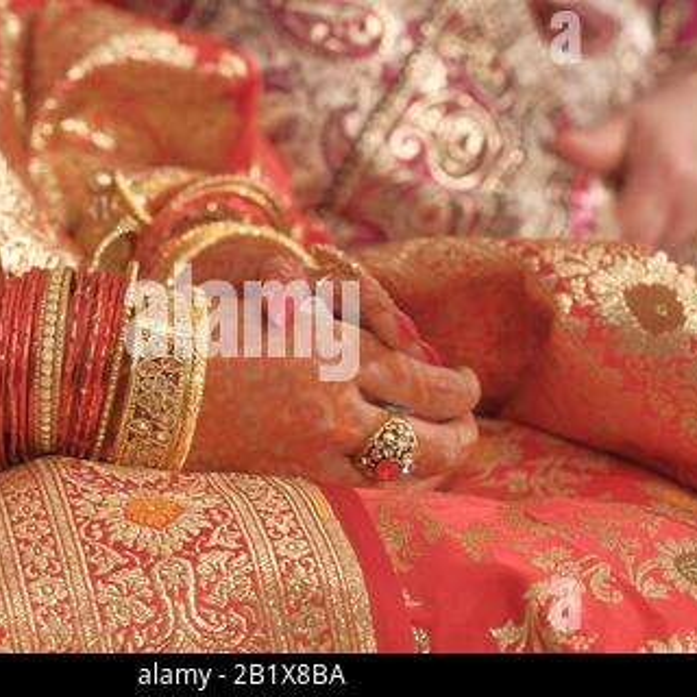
A grasp on the gold ring seen at (390, 451) requires a jaw opening of about 21 millimetres.
